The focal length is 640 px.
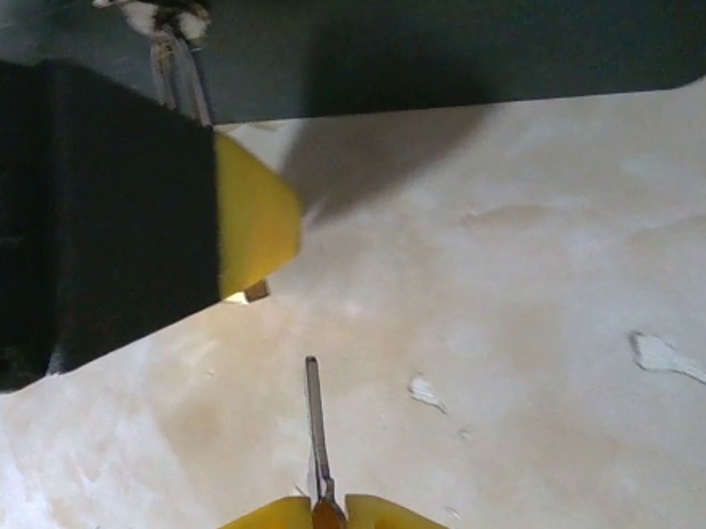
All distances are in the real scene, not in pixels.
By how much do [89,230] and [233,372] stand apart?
0.083 metres

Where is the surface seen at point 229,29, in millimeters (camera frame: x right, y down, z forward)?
(-31, -59, 160)

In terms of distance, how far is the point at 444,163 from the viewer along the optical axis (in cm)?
17.2

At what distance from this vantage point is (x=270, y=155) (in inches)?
8.29

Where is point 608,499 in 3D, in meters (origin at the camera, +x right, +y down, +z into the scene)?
(0.050, 0.046, 0.125)

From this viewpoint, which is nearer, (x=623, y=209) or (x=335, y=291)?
(x=623, y=209)

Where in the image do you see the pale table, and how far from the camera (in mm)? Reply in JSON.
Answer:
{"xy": [571, 322], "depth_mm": 141}

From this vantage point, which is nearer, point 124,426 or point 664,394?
point 664,394

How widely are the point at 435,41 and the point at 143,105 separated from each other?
66 mm

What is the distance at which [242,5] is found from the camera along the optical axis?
5.90 inches

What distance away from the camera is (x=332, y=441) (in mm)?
163

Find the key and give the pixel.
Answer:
[314,425]

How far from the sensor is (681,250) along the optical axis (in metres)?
0.134

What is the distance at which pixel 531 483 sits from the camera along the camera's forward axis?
0.134 m

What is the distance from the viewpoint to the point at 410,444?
15.1 centimetres

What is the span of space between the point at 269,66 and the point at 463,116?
2.15 inches

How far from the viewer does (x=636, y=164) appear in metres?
0.145

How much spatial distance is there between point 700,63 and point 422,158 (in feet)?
0.221

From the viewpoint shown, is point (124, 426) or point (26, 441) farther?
point (26, 441)
